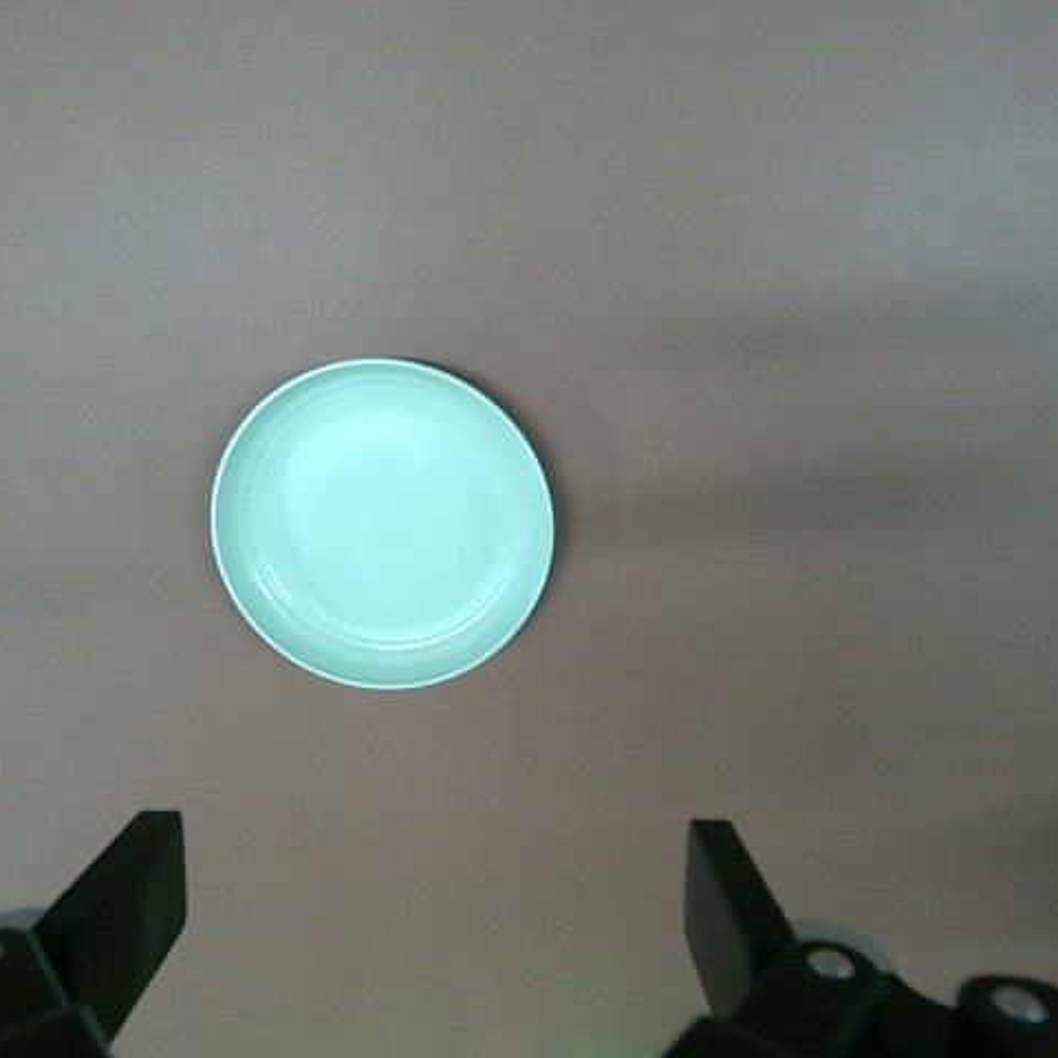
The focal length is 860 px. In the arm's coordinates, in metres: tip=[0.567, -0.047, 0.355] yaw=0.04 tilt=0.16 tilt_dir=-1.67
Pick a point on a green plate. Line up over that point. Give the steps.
Green plate: pixel (384, 512)
Going straight down, the gripper lands at: (488, 494)
Error right in the picture ≈ -0.063 m
Error up in the picture ≈ -0.012 m
Picture right, in the arm's axes = (cos(yaw), sin(yaw)) = (cos(0.04), sin(0.04)) = (0.999, 0.040)
Picture up, in the arm's axes = (-sin(yaw), cos(yaw)) = (-0.040, 0.999)
Move = error right × picture right + error up × picture up = -0.063 × (0.999, 0.040) + (-0.012) × (-0.040, 0.999) = (-0.062, -0.015) m
Target = tip + move = (0.567, -0.047) + (-0.062, -0.015) = (0.505, -0.062) m
Length of the move = √((-0.062)² + (-0.015)²) = 0.064 m
Already lined up (within 0.02 m)? 0.064 ≥ 0.02, so no
